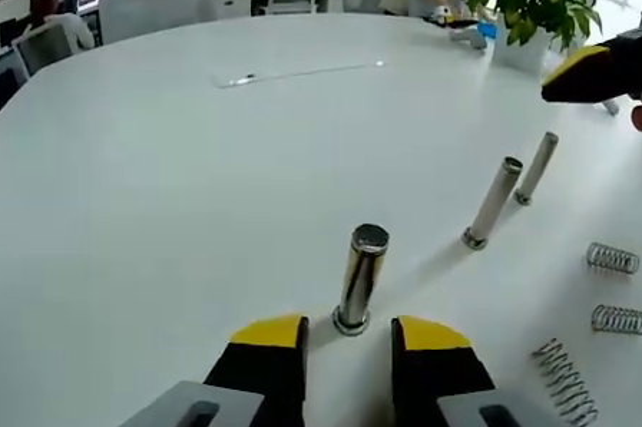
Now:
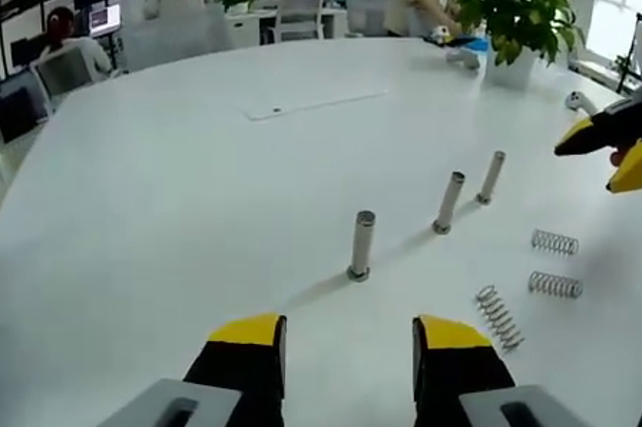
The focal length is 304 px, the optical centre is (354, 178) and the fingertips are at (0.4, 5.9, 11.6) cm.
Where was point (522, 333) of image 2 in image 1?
[589, 399]
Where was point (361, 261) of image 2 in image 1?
[358, 307]
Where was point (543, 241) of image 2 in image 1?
[600, 258]
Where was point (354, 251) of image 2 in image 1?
[347, 290]
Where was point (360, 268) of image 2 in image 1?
[355, 316]
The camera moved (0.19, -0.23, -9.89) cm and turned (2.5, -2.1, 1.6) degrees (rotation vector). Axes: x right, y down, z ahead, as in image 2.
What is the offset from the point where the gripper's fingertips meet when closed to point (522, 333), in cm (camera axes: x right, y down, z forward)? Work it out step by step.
Same point in image 1: (589, 399)
Lens distortion: too large to triangulate
Depth by eye ≈ 17.7 cm
Right of the camera ≈ 12.4 cm
Down from the camera ≈ 11.4 cm
From the fingertips = (right, down, depth) − fingertips = (12.4, 11.4, 17.7) − (0.4, 5.9, 11.6) = (12.0, 5.5, 6.1) cm
Between the fingers? no
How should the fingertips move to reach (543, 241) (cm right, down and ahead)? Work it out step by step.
Same point in image 1: (600, 258)
Lens distortion: too large to triangulate
Depth by eye ≈ 25.6 cm
Right of the camera ≈ 19.0 cm
Down from the camera ≈ 6.3 cm
From the fingertips = (right, down, depth) − fingertips = (19.0, 6.3, 25.6) − (0.4, 5.9, 11.6) = (18.6, 0.4, 14.0) cm
Between the fingers? no
